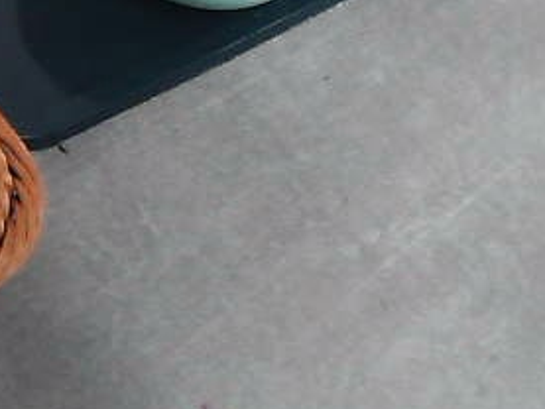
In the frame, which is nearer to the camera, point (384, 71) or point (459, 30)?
point (384, 71)

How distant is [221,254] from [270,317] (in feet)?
0.101

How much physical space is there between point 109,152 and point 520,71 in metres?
0.210

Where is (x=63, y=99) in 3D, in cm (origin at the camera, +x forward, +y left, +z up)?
(35.8, 7.6, 3.8)

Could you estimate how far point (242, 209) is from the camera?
14.26 inches

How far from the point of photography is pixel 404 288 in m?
0.366

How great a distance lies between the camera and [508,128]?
0.425m

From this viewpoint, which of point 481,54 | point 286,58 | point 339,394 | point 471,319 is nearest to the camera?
point 339,394

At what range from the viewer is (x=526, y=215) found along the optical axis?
1.323ft

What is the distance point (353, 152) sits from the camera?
15.41 inches

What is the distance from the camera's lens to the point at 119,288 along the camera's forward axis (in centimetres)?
33.2

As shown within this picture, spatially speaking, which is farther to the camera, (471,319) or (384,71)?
(384,71)

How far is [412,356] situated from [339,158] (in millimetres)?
92

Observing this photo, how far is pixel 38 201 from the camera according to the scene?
0.279m

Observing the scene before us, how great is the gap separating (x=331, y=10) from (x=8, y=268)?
0.715ft

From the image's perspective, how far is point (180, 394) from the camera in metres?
0.320

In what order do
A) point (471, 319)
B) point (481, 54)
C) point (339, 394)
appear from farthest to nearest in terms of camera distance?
point (481, 54), point (471, 319), point (339, 394)

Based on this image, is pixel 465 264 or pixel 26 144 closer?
pixel 26 144

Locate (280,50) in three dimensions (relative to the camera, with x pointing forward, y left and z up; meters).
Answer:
(0.407, -0.004, 0.067)

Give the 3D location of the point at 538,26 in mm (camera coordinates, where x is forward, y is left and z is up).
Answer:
(464, -138, 93)

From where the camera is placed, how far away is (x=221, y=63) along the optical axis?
0.393 meters

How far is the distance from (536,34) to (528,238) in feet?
0.403

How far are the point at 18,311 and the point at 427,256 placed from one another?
0.162m
